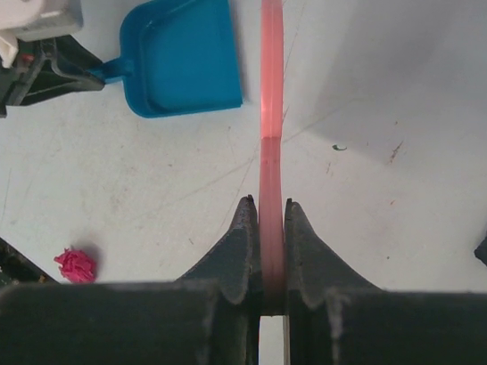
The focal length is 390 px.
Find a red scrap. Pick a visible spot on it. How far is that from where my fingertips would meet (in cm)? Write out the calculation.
Where the fingertips would meet: at (274, 207), depth ≈ 14.9 cm
Red scrap: at (77, 263), depth ≈ 37.1 cm
Ahead = object depth - fingertip depth = 37.1 - 14.9 = 22.2 cm
Right of the fingertips ≈ -19.5 cm
Down from the fingertips ≈ 8.0 cm
Straight-line distance = sqrt(ahead^2 + right^2 + down^2) = sqrt(22.2^2 + (-19.5)^2 + 8.0^2) = 30.6 cm
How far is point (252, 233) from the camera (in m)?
0.109
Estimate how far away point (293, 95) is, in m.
0.343
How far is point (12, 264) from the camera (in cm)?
42.2
